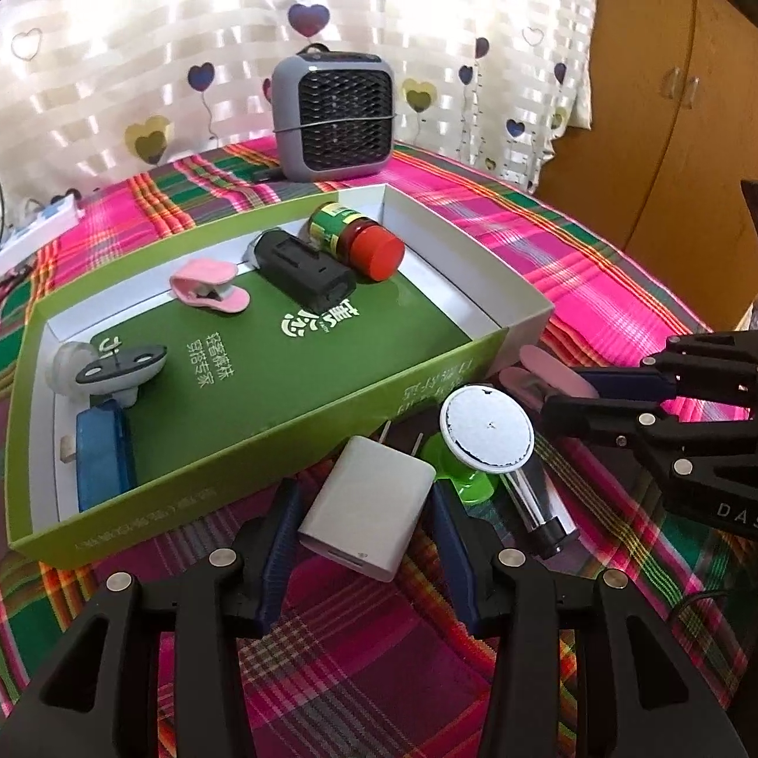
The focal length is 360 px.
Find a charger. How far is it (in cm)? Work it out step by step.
Position in the image: (366, 515)
Endpoints: (321, 486), (415, 527)
Size in the image = sqrt((415 - 321)^2 + (527 - 486)^2) = 103 px
Actual size ≈ 3.2 cm
Depth = focal length * actual size / size in the image = 360 * 3.2 / 103 = 11.2 cm
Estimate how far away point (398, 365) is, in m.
0.163
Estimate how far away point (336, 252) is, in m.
0.191
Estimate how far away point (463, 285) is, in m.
0.196
